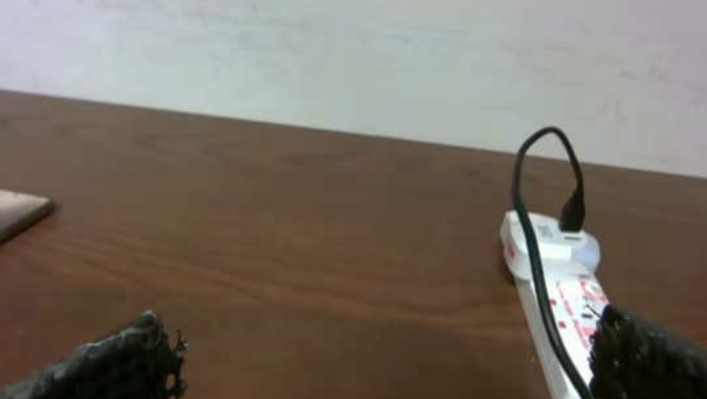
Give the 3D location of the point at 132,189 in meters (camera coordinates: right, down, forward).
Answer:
(-0.231, -0.011, 0.454)

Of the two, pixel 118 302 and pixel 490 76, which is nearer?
pixel 118 302

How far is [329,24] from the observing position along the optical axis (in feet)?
1.79

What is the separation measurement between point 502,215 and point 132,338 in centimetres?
40.3

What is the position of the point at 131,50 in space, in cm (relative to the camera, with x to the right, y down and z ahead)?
(-30.7, -20.7, 59.6)

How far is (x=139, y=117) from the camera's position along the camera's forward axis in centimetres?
61.3

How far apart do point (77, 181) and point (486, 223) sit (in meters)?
0.43

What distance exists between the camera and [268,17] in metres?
0.55

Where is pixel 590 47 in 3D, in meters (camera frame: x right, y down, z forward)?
(0.303, -0.194, 0.524)

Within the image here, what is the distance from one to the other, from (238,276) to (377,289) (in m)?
0.11

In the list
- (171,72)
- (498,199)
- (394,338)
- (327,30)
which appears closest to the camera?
(394,338)

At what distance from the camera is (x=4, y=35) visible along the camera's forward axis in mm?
608

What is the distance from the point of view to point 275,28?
0.56m

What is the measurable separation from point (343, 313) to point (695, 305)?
290mm

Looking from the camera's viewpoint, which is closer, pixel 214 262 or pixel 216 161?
pixel 214 262

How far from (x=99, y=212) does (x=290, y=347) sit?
251 mm

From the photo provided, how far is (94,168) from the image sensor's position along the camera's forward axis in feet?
1.60

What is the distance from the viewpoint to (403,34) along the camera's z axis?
0.54 m

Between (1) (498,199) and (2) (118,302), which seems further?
(1) (498,199)

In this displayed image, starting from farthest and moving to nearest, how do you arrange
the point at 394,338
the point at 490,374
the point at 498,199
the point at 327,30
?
the point at 327,30, the point at 498,199, the point at 394,338, the point at 490,374

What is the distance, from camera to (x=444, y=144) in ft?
2.00

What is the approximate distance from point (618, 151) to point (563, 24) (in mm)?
204

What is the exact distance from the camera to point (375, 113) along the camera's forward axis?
0.60 meters
